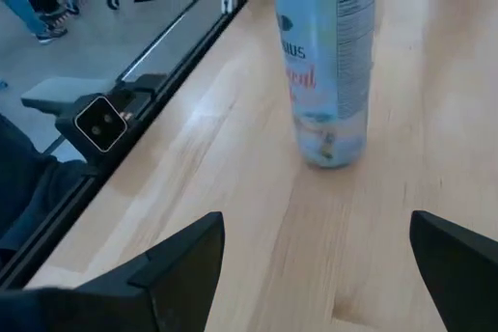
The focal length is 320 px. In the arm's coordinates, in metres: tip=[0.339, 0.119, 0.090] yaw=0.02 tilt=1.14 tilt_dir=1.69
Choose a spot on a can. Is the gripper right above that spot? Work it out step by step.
Can: at (325, 81)
Spot straight below the gripper: (343, 322)
Offset right in the picture ≈ 0.009 m (measured parallel to the ground, though from here the point appears left of the landing spot)
Offset up in the picture ≈ 0.111 m
Picture right, in the arm's axes = (cos(yaw), sin(yaw)) = (cos(0.02), sin(0.02)) = (1.000, 0.020)
Picture up, in the arm's axes = (-sin(yaw), cos(yaw)) = (-0.020, 1.000)
Move = offset right * picture right + offset up * picture up = 0.009 * (1.000, 0.020) + 0.111 * (-0.020, 1.000) = (0.007, 0.111) m
Target = tip + move = (0.339, 0.119) + (0.007, 0.111) = (0.346, 0.230) m
Length of the move = sqrt(0.007^2 + 0.111^2) = 0.111 m
Lined up (within 0.02 m)? 0.111 >= 0.02, so no
